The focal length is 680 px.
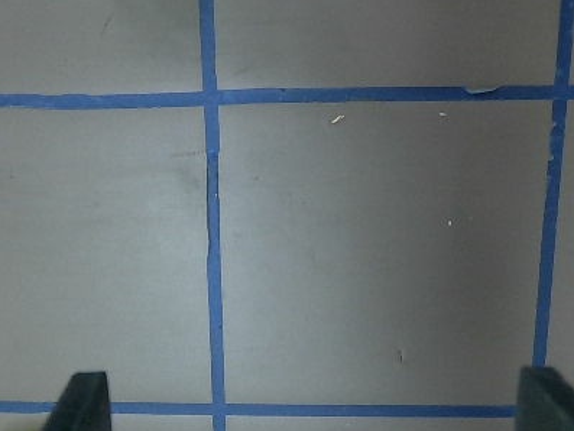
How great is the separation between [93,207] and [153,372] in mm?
134

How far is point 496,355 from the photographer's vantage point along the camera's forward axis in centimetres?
50.7

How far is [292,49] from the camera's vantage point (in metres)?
0.459

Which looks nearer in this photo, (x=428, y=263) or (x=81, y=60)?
(x=81, y=60)

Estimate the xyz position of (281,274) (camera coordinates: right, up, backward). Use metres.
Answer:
(-0.004, -0.043, -0.495)

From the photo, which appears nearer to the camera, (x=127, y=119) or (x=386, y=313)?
(x=127, y=119)

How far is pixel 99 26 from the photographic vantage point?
0.456m

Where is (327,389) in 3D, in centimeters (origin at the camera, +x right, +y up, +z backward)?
(3.1, -13.2, -51.5)

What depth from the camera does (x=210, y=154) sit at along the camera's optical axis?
47.5 cm

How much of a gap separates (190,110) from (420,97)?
0.520 ft

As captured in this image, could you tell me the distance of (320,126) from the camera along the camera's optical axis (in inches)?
18.52

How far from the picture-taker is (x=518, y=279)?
0.494 meters

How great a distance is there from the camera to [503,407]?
517 millimetres

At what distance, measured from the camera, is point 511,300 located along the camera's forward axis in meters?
0.498

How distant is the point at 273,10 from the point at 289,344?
24.0cm

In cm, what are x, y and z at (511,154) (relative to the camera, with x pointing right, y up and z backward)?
(15.5, 4.3, -47.4)

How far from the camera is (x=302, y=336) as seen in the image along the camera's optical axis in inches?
19.89

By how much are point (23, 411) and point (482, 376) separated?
35.3 centimetres

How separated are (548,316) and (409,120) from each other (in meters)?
0.177

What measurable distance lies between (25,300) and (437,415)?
1.061ft
